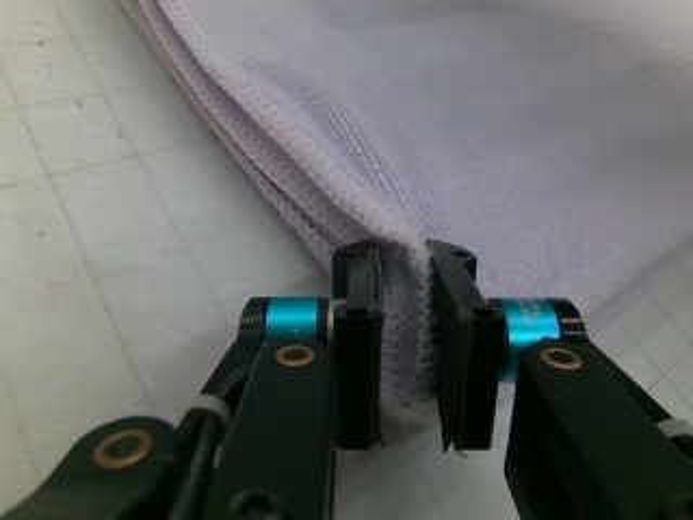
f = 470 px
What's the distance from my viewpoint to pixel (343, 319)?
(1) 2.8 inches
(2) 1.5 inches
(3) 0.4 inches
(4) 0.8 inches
(1)
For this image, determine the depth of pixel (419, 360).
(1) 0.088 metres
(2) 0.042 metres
(1)
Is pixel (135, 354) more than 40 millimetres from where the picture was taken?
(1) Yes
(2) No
(1)
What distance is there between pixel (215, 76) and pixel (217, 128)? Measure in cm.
1.6 centimetres
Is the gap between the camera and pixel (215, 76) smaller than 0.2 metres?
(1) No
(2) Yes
(2)
